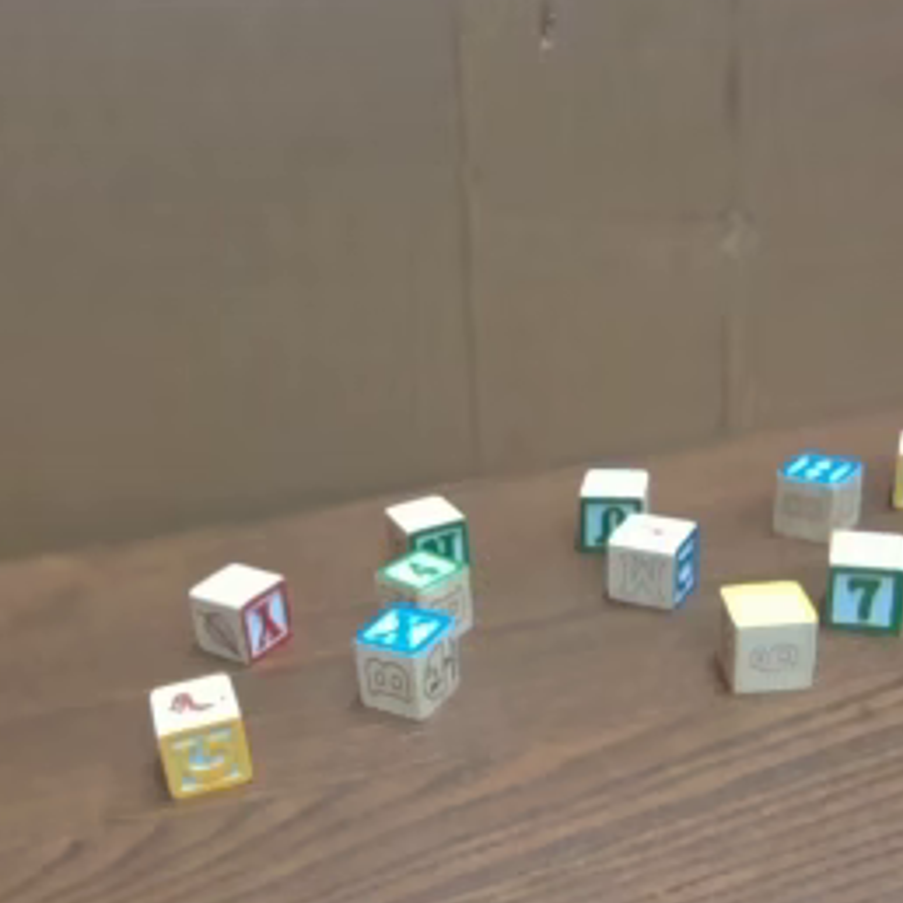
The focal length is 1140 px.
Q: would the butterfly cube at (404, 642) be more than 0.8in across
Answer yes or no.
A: Yes
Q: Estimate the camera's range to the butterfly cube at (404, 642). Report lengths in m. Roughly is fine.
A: About 0.43m
